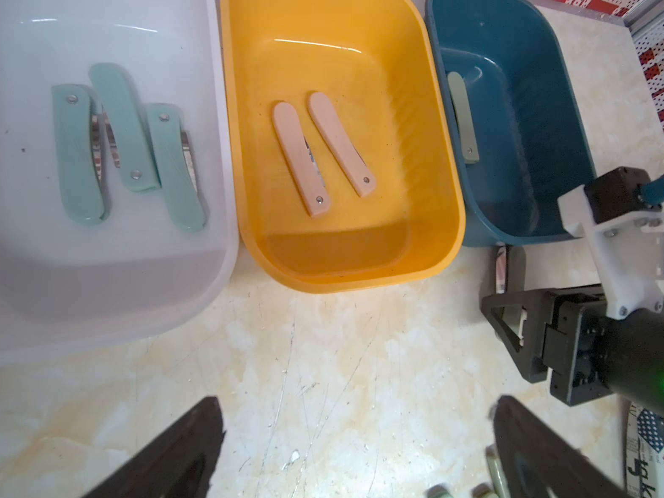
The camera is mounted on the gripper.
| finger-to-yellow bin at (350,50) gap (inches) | 12 |
